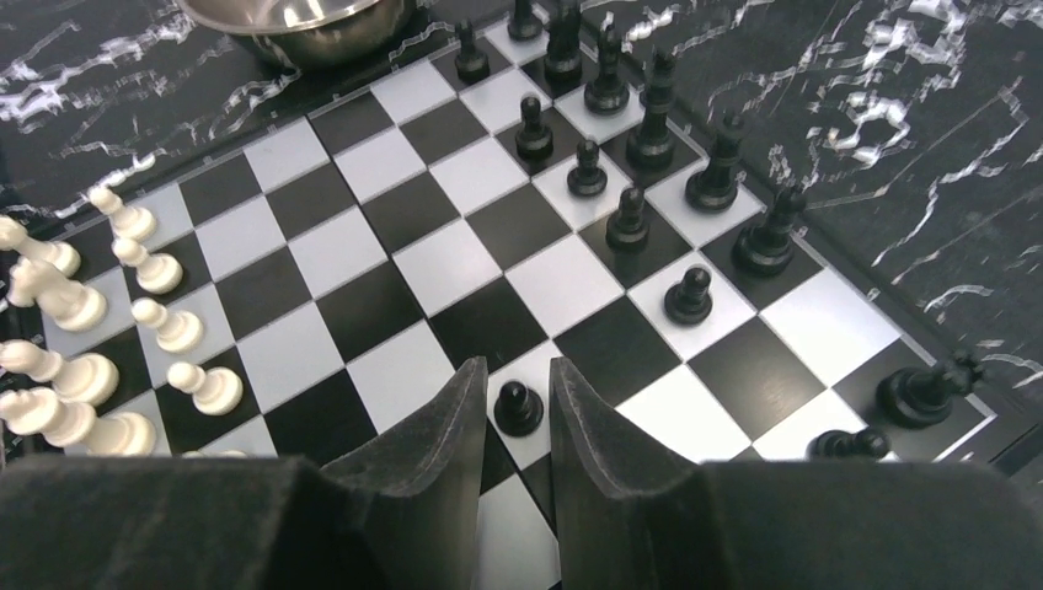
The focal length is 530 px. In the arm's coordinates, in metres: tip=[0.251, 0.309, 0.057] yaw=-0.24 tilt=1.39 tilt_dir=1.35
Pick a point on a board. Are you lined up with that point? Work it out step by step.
Board: pixel (369, 234)
Where the gripper would land if lowered straight down: (520, 387)
Offset right in the image ≈ -0.062 m
Offset up in the image ≈ 0.070 m
Image right, in the arm's axes = (cos(yaw), sin(yaw)) = (cos(-0.24), sin(-0.24)) = (0.971, -0.238)
Image up, in the arm's axes = (-sin(yaw), cos(yaw)) = (0.238, 0.971)
Move = offset right · image right + offset up · image up = -0.062 · (0.971, -0.238) + 0.070 · (0.238, 0.971) = (-0.044, 0.083) m
Goal = tip + move = (0.251, 0.309) + (-0.044, 0.083) = (0.207, 0.392) m
Length of the move = √((-0.044)² + 0.083²) = 0.094 m
Lined up (within 0.02 m)? 0.094 ≥ 0.02, so no
